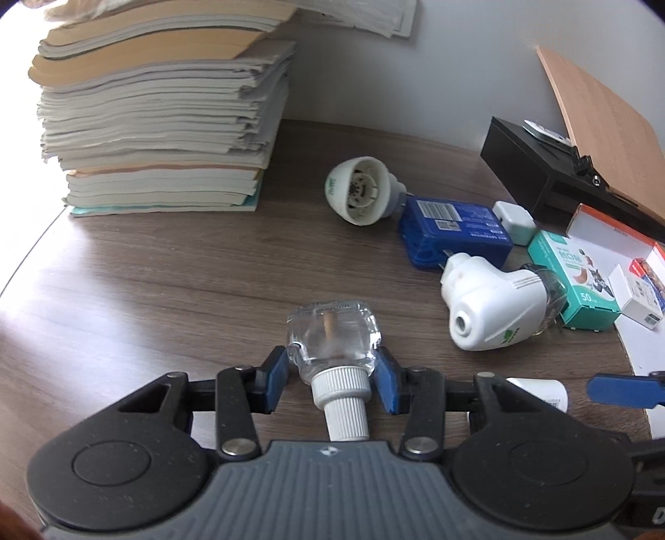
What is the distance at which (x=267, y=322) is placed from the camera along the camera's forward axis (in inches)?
7.30

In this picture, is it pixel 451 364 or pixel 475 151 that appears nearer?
pixel 451 364

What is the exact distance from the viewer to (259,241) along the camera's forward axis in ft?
0.77

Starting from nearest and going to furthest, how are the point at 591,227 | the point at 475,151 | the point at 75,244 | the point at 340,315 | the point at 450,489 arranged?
the point at 450,489, the point at 340,315, the point at 75,244, the point at 591,227, the point at 475,151

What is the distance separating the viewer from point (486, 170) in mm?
410

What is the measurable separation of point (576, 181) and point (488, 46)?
0.863 ft

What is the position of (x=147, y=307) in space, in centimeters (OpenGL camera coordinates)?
(-12.2, -1.6, -18.0)

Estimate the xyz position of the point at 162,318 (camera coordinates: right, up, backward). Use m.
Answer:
(-0.108, -0.022, -0.177)

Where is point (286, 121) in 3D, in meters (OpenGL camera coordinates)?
(-0.070, 0.257, -0.441)

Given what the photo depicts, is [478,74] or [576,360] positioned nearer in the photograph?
[576,360]

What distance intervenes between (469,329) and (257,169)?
0.650 ft

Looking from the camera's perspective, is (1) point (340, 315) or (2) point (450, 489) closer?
(2) point (450, 489)

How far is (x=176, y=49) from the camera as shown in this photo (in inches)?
5.70

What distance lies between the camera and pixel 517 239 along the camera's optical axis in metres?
0.27

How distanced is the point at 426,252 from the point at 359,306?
0.307 ft

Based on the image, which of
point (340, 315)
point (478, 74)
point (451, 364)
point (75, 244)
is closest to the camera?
point (340, 315)

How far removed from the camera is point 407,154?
0.40 metres

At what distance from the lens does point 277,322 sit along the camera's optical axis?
7.36 inches

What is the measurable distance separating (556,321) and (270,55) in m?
0.31

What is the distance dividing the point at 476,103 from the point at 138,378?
22.16 inches

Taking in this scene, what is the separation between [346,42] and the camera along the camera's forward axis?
362mm

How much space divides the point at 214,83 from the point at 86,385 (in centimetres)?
21.1

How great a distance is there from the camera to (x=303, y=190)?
0.29 m
